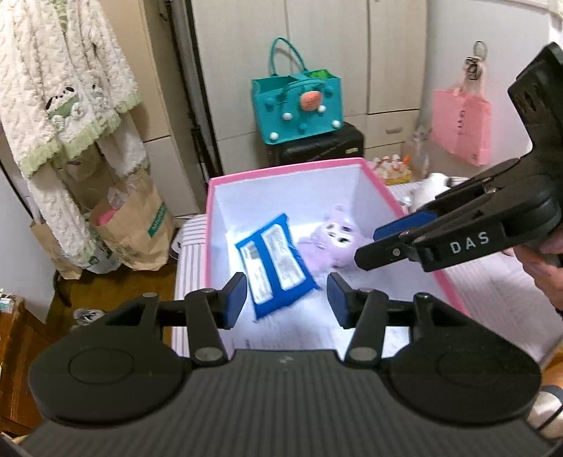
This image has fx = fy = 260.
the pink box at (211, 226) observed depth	28 centimetres
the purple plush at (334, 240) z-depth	33 centimetres
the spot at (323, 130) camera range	90 centimetres
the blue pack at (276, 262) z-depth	32 centimetres
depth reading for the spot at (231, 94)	89 centimetres
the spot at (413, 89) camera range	109 centimetres
